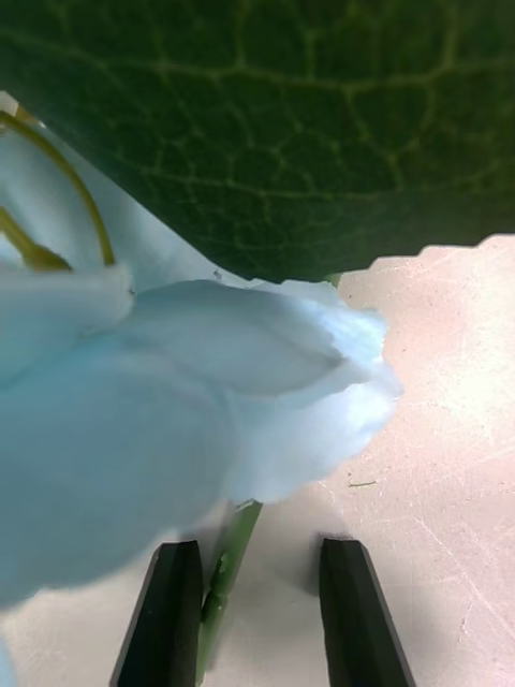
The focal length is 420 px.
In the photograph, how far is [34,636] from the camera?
10.7cm

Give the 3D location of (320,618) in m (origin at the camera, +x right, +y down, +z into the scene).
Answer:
(0.016, 0.065, 0.100)

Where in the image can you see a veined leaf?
[280,118]

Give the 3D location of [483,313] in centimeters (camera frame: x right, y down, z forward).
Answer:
(4.6, -0.6, 8.3)

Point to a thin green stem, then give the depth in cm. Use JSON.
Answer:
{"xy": [227, 574], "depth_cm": 9.9}

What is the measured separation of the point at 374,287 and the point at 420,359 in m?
0.018

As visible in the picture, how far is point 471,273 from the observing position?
0.081 meters

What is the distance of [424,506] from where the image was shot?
92mm

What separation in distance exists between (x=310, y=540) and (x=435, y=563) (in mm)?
28

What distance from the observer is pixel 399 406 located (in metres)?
0.088

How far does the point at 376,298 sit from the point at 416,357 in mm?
15

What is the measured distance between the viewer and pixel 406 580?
3.77 inches

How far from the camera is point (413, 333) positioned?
0.085 metres

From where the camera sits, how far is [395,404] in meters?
0.088

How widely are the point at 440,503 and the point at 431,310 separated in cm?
4.3

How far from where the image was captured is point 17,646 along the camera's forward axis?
108 mm
